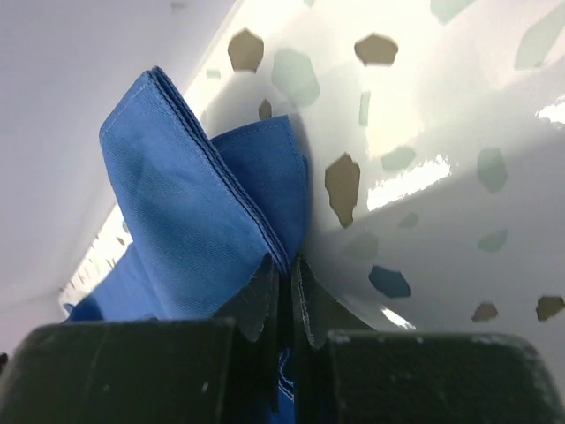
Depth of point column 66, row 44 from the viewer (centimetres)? about 13.6 cm
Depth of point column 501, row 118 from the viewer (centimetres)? about 8.6 cm
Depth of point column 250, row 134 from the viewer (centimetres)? about 13.3 cm
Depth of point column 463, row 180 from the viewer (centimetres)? about 9.7 cm
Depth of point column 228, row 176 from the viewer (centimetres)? about 12.4 cm
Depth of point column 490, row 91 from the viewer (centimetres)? about 8.6 cm
